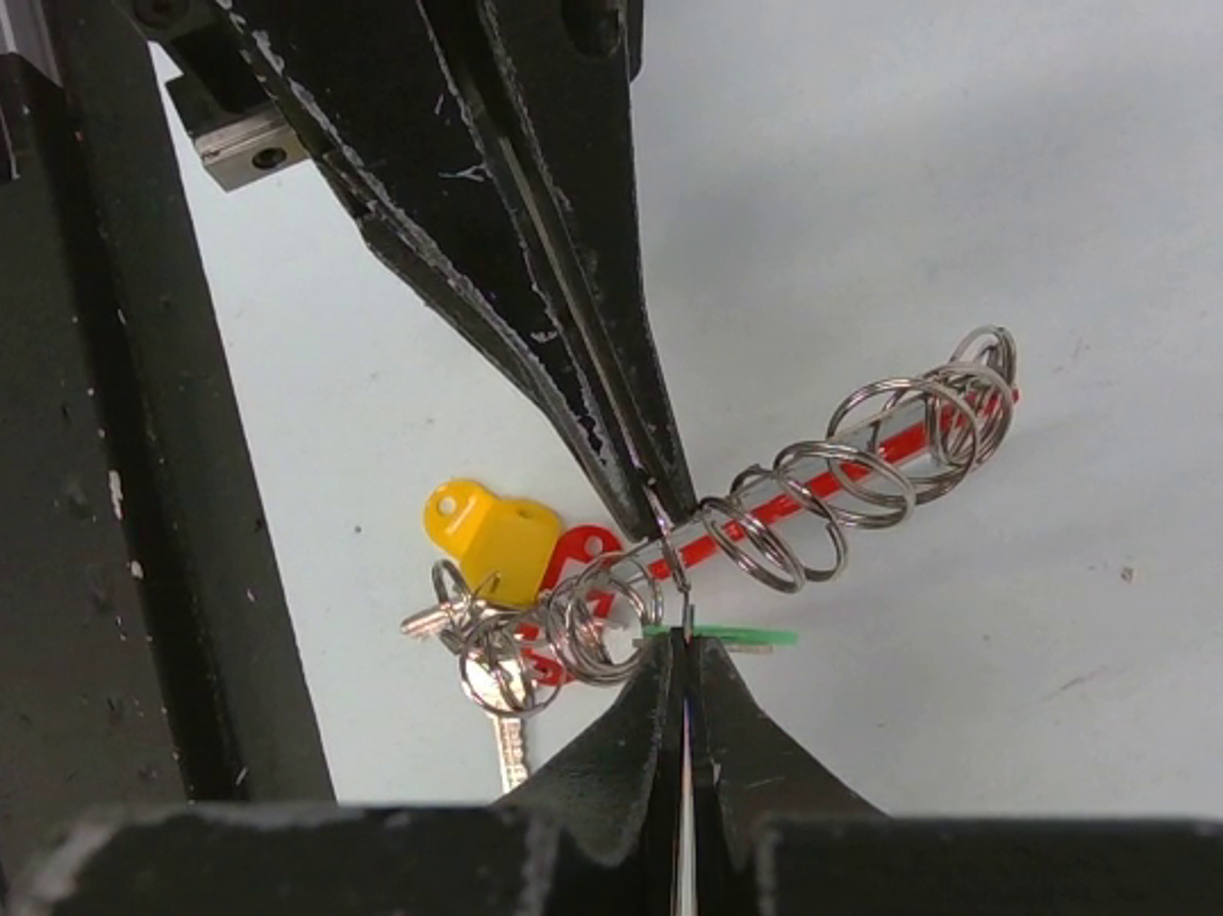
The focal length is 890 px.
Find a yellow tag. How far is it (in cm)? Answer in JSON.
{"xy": [494, 535], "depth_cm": 26.7}
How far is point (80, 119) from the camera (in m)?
0.30
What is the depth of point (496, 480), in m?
0.27
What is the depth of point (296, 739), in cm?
27.6
